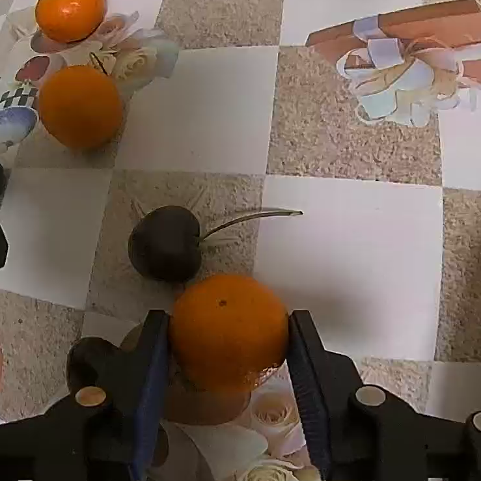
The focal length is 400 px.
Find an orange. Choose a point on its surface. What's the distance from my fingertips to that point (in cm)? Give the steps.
Where the fingertips would meet: pixel (228, 329), depth ~ 12.9 cm
Orange: pixel (228, 331), depth ~ 10.7 cm
Forward = object depth - fingertip depth = 10.7 - 12.9 = -2.2 cm
Right of the fingertips ~ 0.0 cm
Down from the fingertips ~ -0.6 cm
Total distance = sqrt(forward**2 + right**2 + down**2) = sqrt((-2.2)**2 + 0.0**2 + (-0.6)**2) = 2.3 cm
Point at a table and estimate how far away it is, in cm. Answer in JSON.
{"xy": [357, 228], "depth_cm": 13.5}
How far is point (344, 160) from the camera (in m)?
0.14
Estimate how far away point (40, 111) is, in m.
0.15
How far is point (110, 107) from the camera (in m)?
0.16
